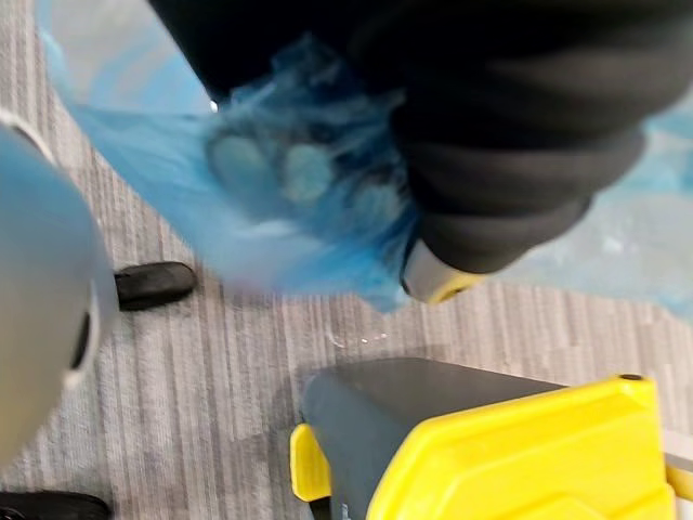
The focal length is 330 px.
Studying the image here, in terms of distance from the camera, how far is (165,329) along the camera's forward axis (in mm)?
535

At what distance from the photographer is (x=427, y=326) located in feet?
2.350

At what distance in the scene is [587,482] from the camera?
241 millimetres

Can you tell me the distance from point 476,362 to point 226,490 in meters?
0.566

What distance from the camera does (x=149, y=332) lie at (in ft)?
1.730

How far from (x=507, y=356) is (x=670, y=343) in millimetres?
772

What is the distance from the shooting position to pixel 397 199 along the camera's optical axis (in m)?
0.095

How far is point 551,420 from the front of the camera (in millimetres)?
245

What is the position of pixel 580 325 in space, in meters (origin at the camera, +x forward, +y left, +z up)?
(0.925, -0.632, -0.156)

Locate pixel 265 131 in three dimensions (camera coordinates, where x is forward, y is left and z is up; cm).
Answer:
(9.3, 2.6, 3.9)

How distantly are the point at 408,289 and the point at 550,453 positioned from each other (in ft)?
0.682

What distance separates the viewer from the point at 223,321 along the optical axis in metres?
0.566

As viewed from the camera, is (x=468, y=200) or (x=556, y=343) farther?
(x=556, y=343)

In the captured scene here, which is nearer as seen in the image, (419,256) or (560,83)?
(560,83)

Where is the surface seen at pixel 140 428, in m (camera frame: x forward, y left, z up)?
(0.520, 0.345, -0.252)

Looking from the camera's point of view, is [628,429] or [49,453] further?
[49,453]

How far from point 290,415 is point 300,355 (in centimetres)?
10.7

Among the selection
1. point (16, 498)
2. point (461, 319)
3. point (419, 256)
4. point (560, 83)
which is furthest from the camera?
point (461, 319)

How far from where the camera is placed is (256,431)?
0.575 m

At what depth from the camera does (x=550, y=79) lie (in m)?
0.042

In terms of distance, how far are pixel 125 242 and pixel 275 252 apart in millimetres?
505

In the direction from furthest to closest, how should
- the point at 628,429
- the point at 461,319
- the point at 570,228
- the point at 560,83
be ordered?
the point at 461,319 > the point at 628,429 > the point at 570,228 > the point at 560,83

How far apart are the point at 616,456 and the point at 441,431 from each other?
0.156 m
